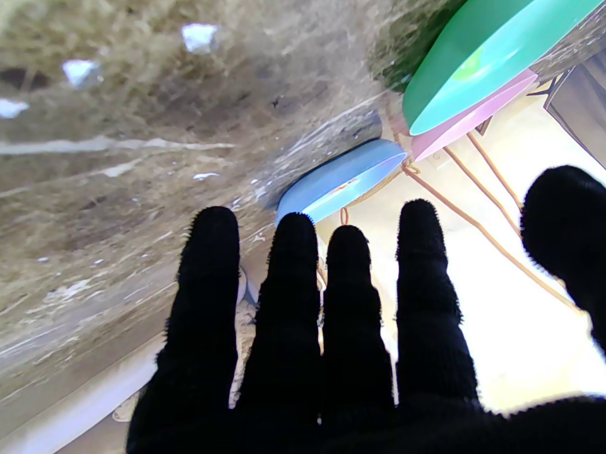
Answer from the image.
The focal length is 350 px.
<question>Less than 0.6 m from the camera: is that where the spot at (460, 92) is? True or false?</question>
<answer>true</answer>
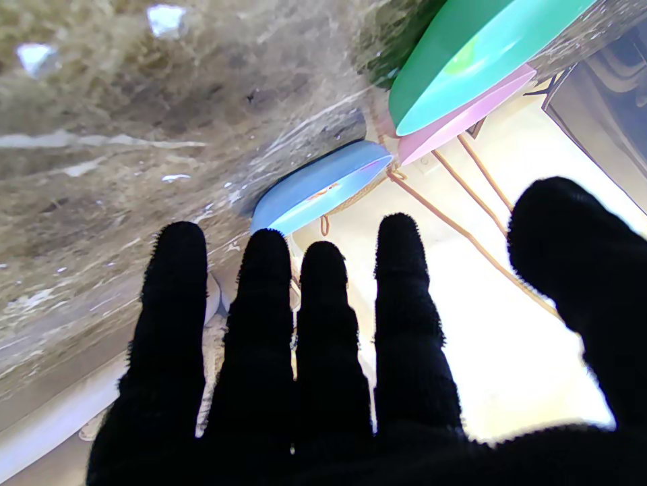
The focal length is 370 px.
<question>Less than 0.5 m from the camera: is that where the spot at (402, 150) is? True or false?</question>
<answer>true</answer>
